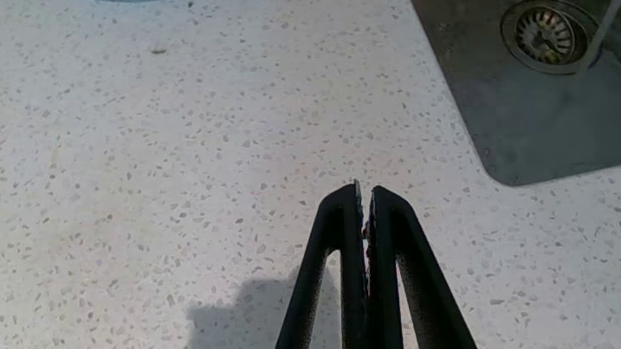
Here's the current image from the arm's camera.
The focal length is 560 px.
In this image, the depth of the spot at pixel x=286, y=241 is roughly 29 cm.
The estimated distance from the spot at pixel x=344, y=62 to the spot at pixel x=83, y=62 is 16 cm.
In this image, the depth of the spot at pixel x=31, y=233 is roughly 29 cm.
